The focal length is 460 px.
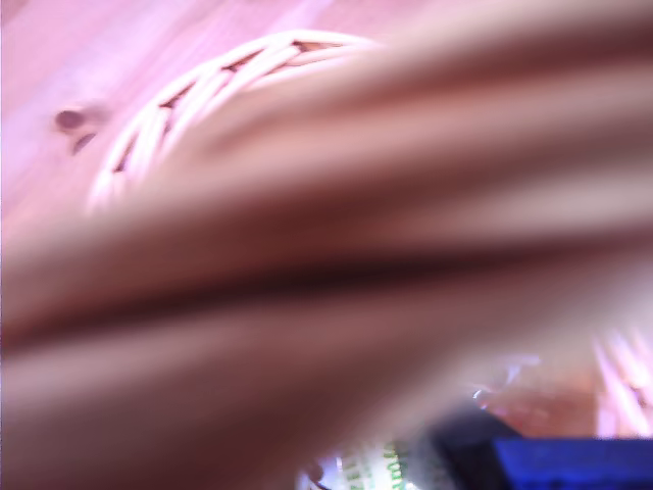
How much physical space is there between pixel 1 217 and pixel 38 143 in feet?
0.155

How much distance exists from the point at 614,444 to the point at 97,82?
0.312 metres

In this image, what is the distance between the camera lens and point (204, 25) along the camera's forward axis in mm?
293

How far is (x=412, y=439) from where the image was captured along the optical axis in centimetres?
9.6

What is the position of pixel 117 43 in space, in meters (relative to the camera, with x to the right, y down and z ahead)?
(-0.133, -0.127, 0.285)

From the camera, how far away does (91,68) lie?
0.281 metres

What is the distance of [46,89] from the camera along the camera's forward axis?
0.276 metres

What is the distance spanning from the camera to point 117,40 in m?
0.286

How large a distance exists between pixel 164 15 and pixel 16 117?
4.24 inches

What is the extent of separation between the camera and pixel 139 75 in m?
0.283

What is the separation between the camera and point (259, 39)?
0.294 m

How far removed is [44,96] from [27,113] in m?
0.014

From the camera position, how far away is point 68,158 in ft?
0.886

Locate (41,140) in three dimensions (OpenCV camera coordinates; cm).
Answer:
(-17.0, -6.4, 27.0)

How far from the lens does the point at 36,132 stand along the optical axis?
27.1 cm

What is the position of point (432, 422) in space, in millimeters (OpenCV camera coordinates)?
(18, 32, 87)
